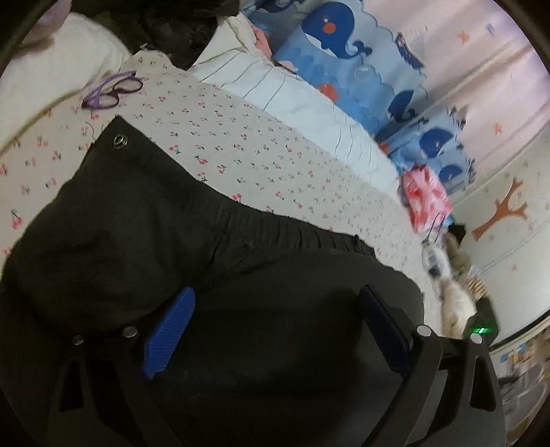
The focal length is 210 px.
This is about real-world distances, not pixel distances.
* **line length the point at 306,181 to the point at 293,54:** 609 mm.
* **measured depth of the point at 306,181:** 389 mm.
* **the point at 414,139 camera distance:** 776 mm.
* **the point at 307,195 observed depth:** 365 mm.
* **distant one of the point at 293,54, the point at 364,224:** The point at 293,54.
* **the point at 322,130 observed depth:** 558 mm.
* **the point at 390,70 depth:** 622 mm.
